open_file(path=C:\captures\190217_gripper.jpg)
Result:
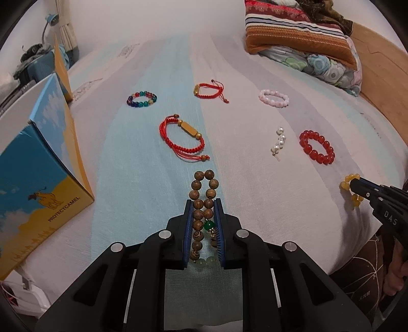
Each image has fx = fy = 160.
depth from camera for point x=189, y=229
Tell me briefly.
The camera's distance to point x=189, y=229 comes out to 86 millimeters.

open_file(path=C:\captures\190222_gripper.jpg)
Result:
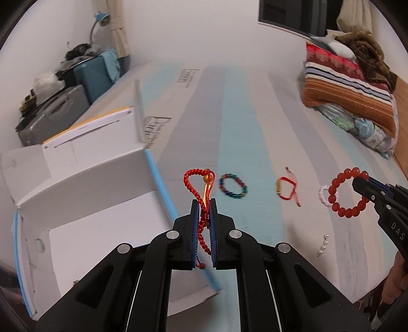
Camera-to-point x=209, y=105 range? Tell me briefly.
The camera sees point x=209, y=105 at a depth of 613 millimeters.

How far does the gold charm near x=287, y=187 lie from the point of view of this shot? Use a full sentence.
The z-distance from the camera to the gold charm near x=287, y=187 is 339 millimeters.

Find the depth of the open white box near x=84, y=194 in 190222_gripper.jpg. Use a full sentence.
The open white box near x=84, y=194 in 190222_gripper.jpg lies at roughly 230 millimeters from the camera.

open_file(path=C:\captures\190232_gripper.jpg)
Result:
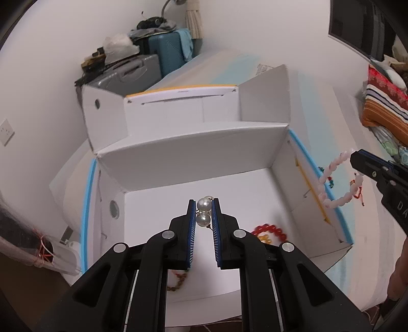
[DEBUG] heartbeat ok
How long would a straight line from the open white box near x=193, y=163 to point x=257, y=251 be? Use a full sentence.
The distance separating the open white box near x=193, y=163 and point x=257, y=251 is roughly 221 millimeters.

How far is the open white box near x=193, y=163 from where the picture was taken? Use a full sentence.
The camera sees the open white box near x=193, y=163 at a depth of 274 millimeters.

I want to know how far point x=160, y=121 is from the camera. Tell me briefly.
Measured from the camera, point x=160, y=121 is 421 millimeters away.

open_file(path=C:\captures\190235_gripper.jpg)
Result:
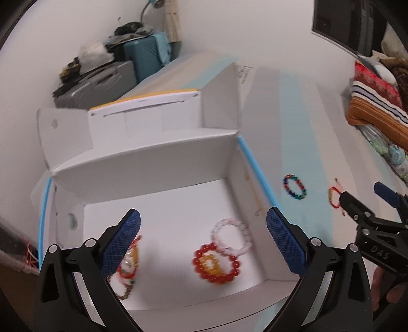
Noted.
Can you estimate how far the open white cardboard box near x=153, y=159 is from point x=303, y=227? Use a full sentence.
Taking depth into account, point x=303, y=227 and the open white cardboard box near x=153, y=159 are 311 millimeters apart.

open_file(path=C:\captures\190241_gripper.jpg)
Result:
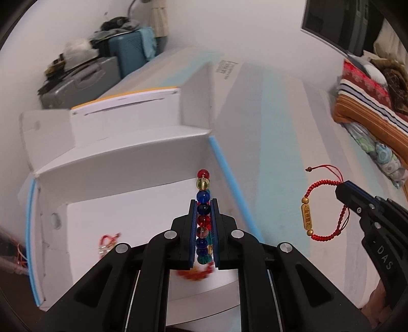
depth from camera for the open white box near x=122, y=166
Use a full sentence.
The open white box near x=122, y=166 is at a depth of 234 millimeters.

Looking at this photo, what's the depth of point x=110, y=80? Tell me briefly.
The range from the camera to point x=110, y=80 is 655 millimeters.

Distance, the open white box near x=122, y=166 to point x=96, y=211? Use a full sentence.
The Euclidean distance from the open white box near x=122, y=166 to point x=96, y=211 measures 127 millimeters.

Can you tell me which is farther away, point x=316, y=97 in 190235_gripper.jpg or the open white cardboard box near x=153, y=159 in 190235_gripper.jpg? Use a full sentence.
Ranking point x=316, y=97 in 190235_gripper.jpg and the open white cardboard box near x=153, y=159 in 190235_gripper.jpg by depth, the farther comes out as point x=316, y=97 in 190235_gripper.jpg.

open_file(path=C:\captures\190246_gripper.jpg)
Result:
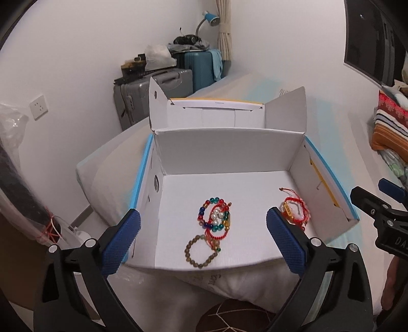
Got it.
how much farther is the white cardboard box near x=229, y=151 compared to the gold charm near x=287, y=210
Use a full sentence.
Relative to the camera, the white cardboard box near x=229, y=151 is deeper than the gold charm near x=287, y=210 by 55 millimeters.

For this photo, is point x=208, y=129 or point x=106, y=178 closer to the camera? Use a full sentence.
Of point x=208, y=129 and point x=106, y=178, the camera is closer to point x=208, y=129.

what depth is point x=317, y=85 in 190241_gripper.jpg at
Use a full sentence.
As far as I can tell, point x=317, y=85 in 190241_gripper.jpg is 827 millimeters from the camera.

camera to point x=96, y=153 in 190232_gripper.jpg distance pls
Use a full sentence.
The camera sees point x=96, y=153 in 190232_gripper.jpg at a depth of 203 millimeters.

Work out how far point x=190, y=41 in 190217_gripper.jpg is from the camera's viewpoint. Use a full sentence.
Relative to the camera, point x=190, y=41 in 190217_gripper.jpg sits at a depth of 748 millimeters.

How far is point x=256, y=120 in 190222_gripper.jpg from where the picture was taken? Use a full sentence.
The photo places point x=256, y=120 in 190222_gripper.jpg at a depth of 554 millimeters.

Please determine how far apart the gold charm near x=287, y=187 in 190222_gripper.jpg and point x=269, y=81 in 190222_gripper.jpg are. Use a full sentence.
The straight-line distance between the gold charm near x=287, y=187 in 190222_gripper.jpg and point x=269, y=81 in 190222_gripper.jpg is 826 millimeters.

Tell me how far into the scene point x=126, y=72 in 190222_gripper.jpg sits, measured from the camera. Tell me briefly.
Point x=126, y=72 in 190222_gripper.jpg is at a depth of 1003 millimeters.

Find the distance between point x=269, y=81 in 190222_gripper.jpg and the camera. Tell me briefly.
The depth of point x=269, y=81 in 190222_gripper.jpg is 845 millimeters.

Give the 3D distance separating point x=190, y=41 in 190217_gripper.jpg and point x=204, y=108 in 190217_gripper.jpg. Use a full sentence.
Point x=204, y=108 in 190217_gripper.jpg lies at a distance from point x=190, y=41 in 190217_gripper.jpg of about 862 millimeters.

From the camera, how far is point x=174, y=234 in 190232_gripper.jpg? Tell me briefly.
Point x=174, y=234 in 190232_gripper.jpg sits 75 millimeters from the camera.

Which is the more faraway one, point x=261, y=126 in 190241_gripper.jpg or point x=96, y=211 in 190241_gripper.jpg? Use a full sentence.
Of the two, point x=261, y=126 in 190241_gripper.jpg and point x=96, y=211 in 190241_gripper.jpg, the farther is point x=261, y=126 in 190241_gripper.jpg.

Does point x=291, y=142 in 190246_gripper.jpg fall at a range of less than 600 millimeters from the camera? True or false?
true

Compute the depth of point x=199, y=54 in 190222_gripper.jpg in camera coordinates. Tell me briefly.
The camera depth at point x=199, y=54 in 190222_gripper.jpg is 909 millimeters.

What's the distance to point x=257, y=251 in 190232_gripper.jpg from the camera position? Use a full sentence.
Seen from the camera, point x=257, y=251 in 190232_gripper.jpg lies at a depth of 62 millimeters.

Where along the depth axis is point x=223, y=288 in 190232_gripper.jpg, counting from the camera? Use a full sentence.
The distance between the lens and point x=223, y=288 in 190232_gripper.jpg is 195 millimeters.

